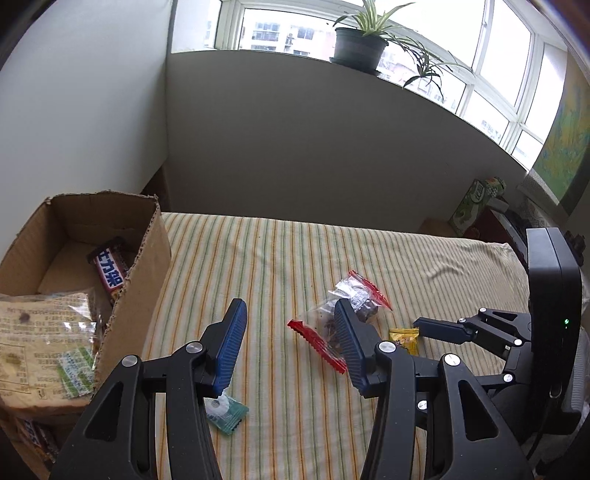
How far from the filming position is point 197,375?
0.065m

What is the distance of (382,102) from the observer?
1.621 feet

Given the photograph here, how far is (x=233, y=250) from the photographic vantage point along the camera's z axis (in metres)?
0.209

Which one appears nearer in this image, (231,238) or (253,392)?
(253,392)

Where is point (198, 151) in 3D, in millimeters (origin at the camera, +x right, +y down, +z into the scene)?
(-264, -267, 574)

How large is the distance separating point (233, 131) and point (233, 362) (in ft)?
1.947

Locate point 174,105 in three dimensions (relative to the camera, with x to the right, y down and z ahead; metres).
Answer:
(-0.310, -0.373, 0.463)

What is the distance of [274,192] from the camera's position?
695 mm

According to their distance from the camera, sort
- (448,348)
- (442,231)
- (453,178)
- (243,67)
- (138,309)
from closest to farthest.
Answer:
(138,309) → (448,348) → (243,67) → (453,178) → (442,231)

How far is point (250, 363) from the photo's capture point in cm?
14.4

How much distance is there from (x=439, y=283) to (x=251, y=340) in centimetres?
22.1

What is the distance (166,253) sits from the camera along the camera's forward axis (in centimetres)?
17.3

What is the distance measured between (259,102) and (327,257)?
474 millimetres

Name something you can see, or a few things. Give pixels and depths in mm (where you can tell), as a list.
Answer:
- cardboard box (144,259): 122 mm
- green carton (474,205): 681 mm
- bread bag (41,343)
- potted plant (360,44)

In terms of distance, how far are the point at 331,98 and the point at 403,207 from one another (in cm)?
47.9

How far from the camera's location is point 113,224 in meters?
0.164

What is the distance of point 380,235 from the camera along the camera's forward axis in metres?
0.264

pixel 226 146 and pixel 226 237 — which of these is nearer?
pixel 226 237
